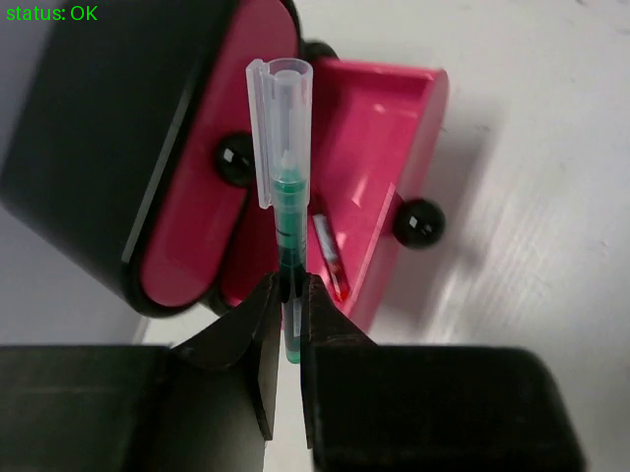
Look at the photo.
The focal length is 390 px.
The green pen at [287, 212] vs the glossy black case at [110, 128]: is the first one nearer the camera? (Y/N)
Y
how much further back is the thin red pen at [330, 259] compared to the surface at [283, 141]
~14.3 cm
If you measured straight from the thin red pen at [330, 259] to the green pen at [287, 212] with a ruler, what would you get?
~13.1 cm
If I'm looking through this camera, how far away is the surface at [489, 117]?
~29.1 cm
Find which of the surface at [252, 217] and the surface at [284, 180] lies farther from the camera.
the surface at [252, 217]
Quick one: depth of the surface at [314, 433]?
~3.1 cm
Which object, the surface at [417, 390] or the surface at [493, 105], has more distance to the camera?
the surface at [493, 105]
